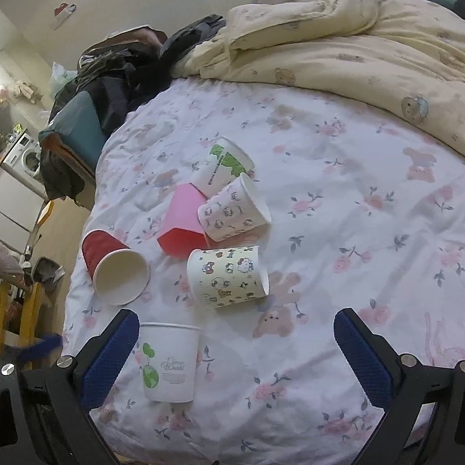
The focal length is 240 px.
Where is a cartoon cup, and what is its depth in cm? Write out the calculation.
Position in the image: (238, 208)
Endpoints: (219, 192), (244, 231)
Span in the image = sqrt((244 - 219)**2 + (231 - 192)**2) = 46 px
Real span ~ 5.5 cm
Distance from the camera = focal length * real span / span in the image = 240 * 5.5 / 46 = 28.7 cm
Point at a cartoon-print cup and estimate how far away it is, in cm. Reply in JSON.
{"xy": [225, 276], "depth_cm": 22.4}
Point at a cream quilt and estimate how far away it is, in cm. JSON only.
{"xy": [274, 41], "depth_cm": 38.7}
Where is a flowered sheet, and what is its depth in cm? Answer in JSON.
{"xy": [388, 226], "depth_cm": 23.2}
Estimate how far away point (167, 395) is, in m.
0.194
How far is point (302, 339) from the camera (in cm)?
21.4
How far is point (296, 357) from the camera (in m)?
0.205
